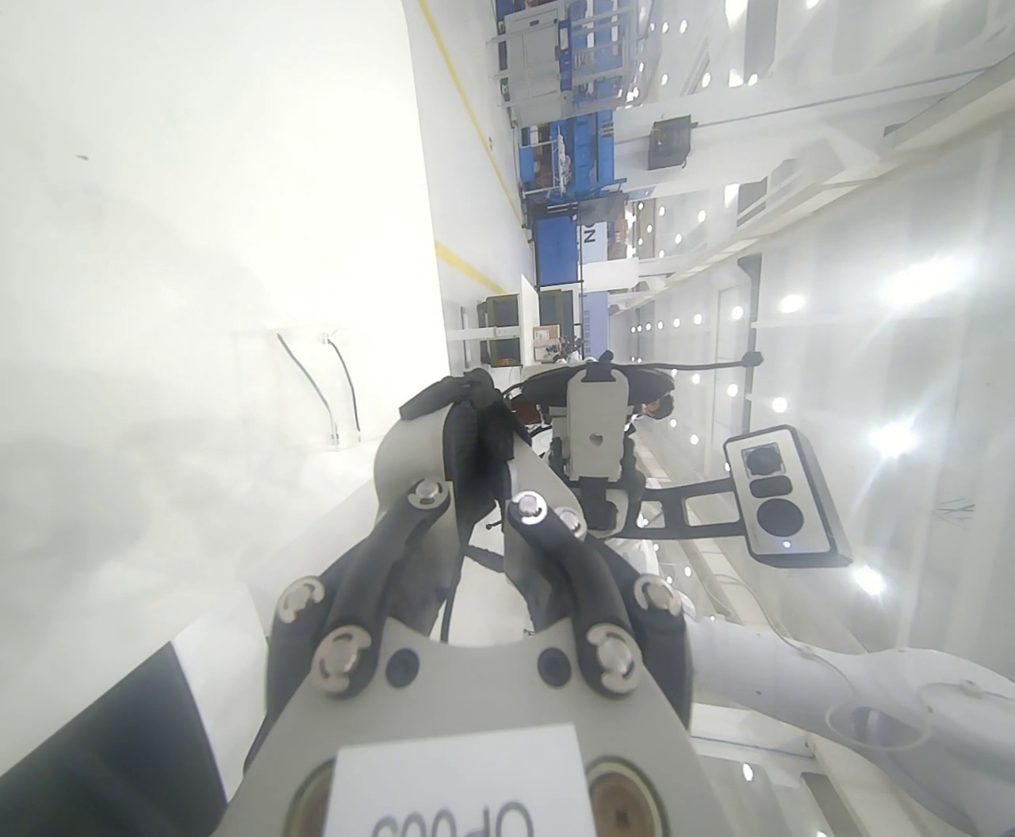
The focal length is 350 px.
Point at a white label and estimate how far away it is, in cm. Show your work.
Pixel: (512, 783)
Opposite edges: (333, 780), (585, 780)
Span in the image = 585 - 333 = 252 px
Actual span ≈ 3.5 cm
Distance from the camera = focal length × actual span / span in the image = 350 × 3.5 / 252 = 4.9 cm
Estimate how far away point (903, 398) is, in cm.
348.3
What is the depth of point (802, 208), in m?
4.490
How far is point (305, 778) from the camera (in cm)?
5.0
